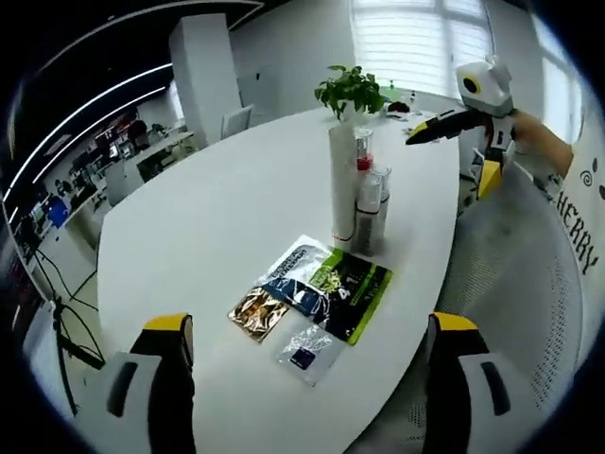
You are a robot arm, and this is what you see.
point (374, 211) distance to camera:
0.235 m
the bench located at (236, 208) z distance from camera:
0.430 m
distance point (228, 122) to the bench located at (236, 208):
0.941 m
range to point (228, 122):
1.061 m
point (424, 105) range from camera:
1.691 m
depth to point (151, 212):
0.497 m
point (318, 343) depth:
0.201 m
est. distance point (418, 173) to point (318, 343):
0.480 m
